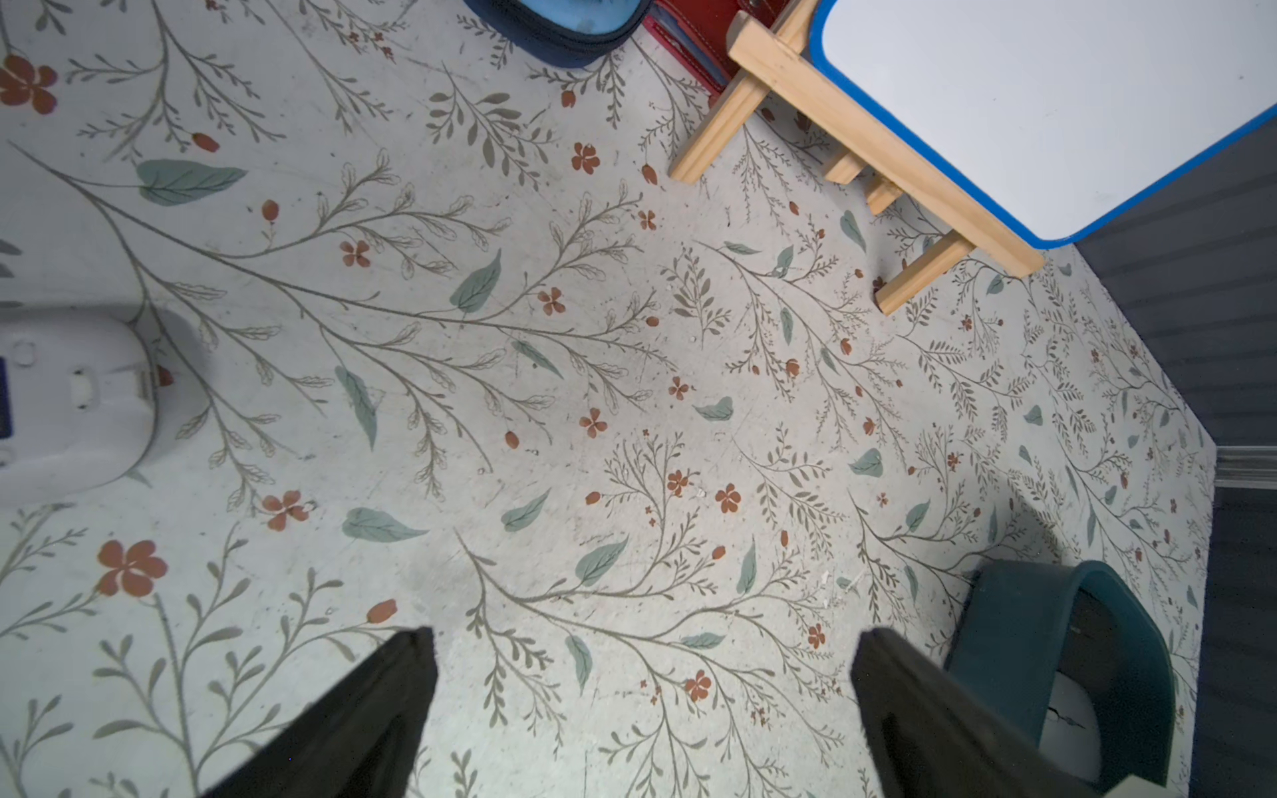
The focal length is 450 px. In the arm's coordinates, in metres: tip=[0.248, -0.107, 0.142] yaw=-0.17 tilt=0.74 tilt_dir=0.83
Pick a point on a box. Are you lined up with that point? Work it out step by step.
Box: at (1023, 607)
Going straight down, the gripper lands at: (517, 548)
Error right in the picture ≈ 0.330 m
Error up in the picture ≈ -0.056 m
Picture right, in the arm's axes = (cos(yaw), sin(yaw)) = (cos(-0.17), sin(-0.17)) = (0.986, -0.169)
Picture up, in the arm's axes = (-sin(yaw), cos(yaw)) = (0.169, 0.986)
Move = error right × picture right + error up × picture up = 0.330 × (0.986, -0.169) + (-0.056) × (0.169, 0.986) = (0.316, -0.111) m
Goal = tip + move = (0.248, -0.107) + (0.316, -0.111) = (0.564, -0.218) m
Distance to move = √(0.316² + (-0.111)²) = 0.335 m
Lined up (within 0.02 m)? 0.335 ≥ 0.02, so no
